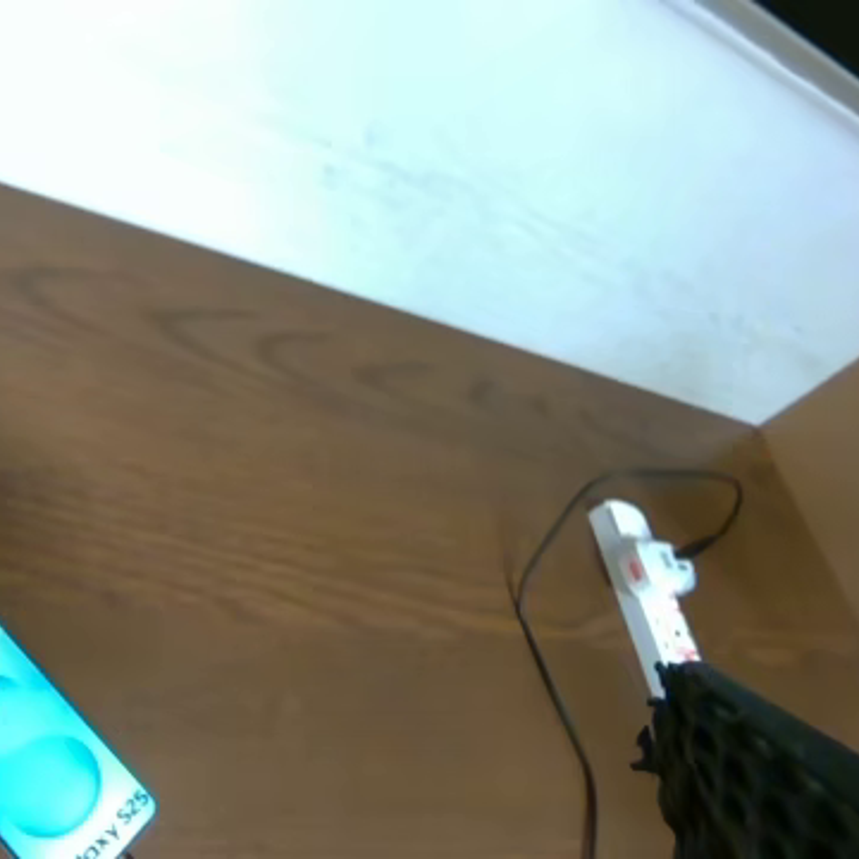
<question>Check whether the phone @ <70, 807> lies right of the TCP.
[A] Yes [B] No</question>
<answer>B</answer>
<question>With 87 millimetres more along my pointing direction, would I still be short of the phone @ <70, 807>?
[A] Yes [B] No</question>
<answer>A</answer>
